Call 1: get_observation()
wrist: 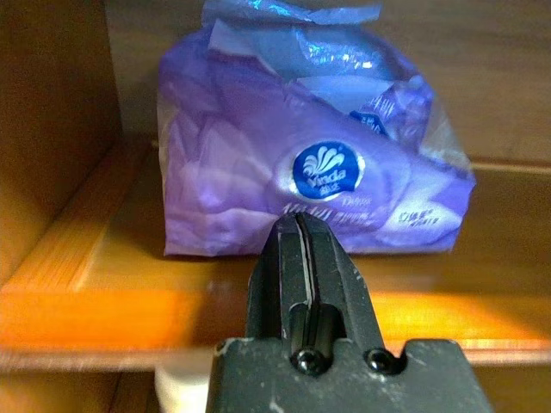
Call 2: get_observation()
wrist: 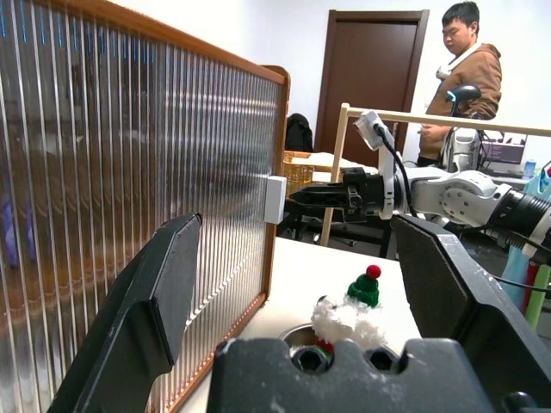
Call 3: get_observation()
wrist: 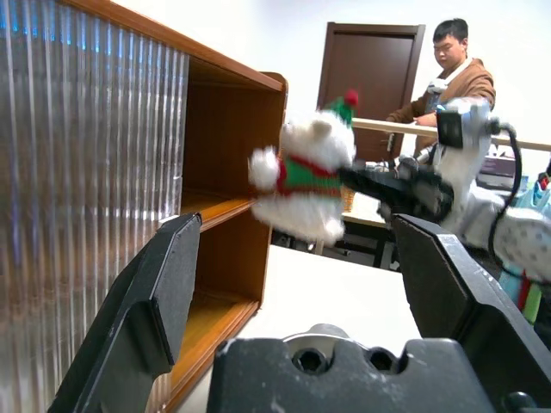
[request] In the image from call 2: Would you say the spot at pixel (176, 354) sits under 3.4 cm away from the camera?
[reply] no
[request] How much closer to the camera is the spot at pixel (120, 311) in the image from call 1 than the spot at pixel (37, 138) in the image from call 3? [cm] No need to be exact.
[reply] 6
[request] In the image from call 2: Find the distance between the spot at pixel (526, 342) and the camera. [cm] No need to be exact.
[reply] 6
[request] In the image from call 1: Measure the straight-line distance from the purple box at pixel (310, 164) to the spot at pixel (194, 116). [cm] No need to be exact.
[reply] 4
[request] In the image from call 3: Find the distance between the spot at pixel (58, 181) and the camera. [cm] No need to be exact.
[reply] 18
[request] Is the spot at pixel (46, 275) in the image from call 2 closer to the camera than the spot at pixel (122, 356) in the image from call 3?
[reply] no
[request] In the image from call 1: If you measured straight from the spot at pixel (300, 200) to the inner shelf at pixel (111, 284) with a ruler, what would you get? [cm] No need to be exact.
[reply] 7
